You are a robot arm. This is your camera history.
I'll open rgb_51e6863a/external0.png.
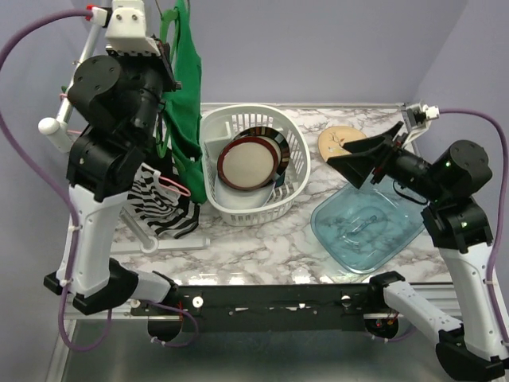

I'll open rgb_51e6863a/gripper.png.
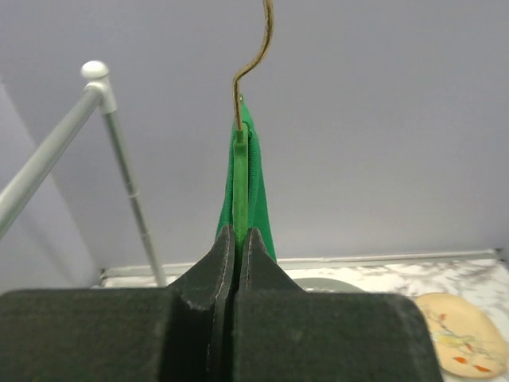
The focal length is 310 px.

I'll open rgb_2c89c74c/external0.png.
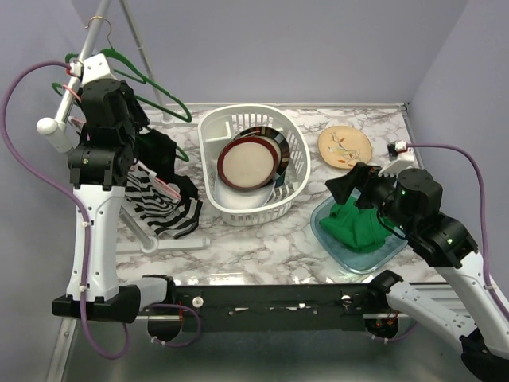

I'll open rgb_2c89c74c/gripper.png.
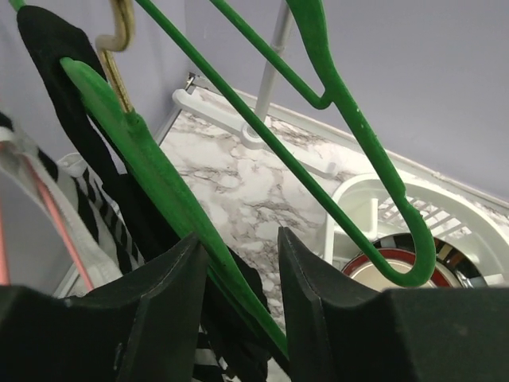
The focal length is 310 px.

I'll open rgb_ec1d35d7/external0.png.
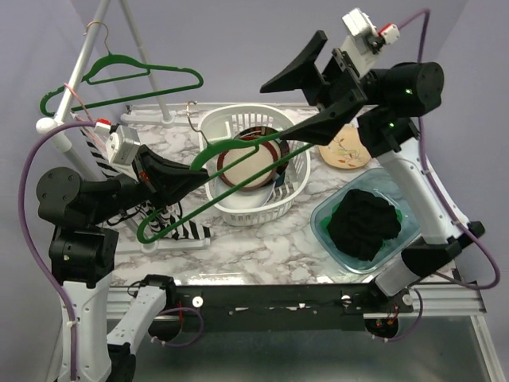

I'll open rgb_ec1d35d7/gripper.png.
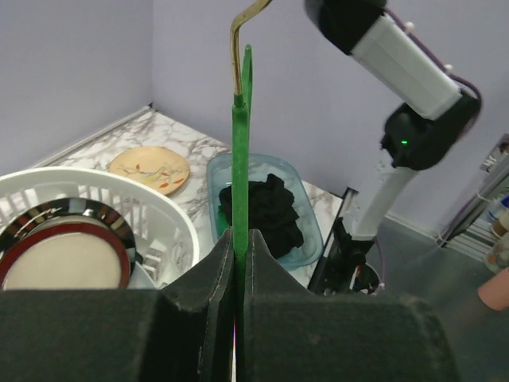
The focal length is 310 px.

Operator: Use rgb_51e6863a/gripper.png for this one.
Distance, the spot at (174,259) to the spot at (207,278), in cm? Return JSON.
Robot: {"answer_cm": 82.6}
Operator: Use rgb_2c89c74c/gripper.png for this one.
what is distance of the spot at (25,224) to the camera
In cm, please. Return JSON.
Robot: {"answer_cm": 39.3}
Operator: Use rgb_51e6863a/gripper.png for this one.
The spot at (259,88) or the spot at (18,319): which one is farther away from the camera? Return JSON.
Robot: {"answer": "spot at (259,88)"}
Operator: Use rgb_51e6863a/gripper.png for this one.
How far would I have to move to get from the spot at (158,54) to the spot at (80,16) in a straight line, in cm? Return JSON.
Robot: {"answer_cm": 12.4}
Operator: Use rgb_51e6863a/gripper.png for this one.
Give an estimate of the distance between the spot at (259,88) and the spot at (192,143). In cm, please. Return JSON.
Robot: {"answer_cm": 17.8}
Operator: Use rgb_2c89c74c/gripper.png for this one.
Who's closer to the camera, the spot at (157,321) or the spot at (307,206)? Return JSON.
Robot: {"answer": "spot at (157,321)"}
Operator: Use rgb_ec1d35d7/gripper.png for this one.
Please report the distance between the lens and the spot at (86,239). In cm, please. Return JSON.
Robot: {"answer_cm": 55.3}
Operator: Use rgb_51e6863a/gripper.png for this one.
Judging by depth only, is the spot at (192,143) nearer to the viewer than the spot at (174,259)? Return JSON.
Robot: {"answer": true}
